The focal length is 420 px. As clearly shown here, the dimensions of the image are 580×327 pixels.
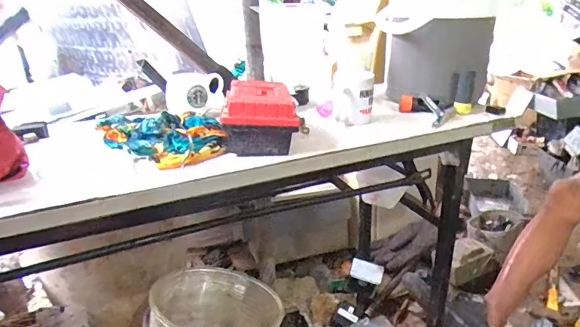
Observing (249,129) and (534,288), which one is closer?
(249,129)

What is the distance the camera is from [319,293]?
52.09 inches

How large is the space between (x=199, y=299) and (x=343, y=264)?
0.593 metres

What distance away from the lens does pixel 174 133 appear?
2.360ft

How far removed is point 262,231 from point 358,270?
336mm

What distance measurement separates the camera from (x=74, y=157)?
2.578 ft

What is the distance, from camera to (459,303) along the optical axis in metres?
1.152

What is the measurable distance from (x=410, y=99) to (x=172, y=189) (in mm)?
567

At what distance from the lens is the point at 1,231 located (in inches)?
20.34

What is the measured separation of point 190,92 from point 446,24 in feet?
1.798

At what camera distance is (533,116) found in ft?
7.924

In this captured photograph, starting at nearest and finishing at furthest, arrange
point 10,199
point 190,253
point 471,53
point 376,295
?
point 10,199 → point 471,53 → point 376,295 → point 190,253

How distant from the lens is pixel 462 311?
1.145 meters

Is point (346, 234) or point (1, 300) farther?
point (346, 234)

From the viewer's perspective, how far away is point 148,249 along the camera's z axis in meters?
1.039

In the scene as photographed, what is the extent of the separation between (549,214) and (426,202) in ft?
1.484

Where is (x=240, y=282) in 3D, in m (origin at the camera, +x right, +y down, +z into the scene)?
(-0.122, 0.295, 1.052)

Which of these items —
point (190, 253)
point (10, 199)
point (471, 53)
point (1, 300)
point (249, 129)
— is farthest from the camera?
point (190, 253)

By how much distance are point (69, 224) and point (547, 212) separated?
124.1cm

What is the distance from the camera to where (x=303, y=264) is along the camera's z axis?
1486mm

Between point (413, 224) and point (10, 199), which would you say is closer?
point (10, 199)

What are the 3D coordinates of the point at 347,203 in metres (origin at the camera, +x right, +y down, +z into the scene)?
(0.205, 0.143, 1.506)

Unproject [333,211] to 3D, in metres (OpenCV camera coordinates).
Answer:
(0.156, 0.172, 1.527)
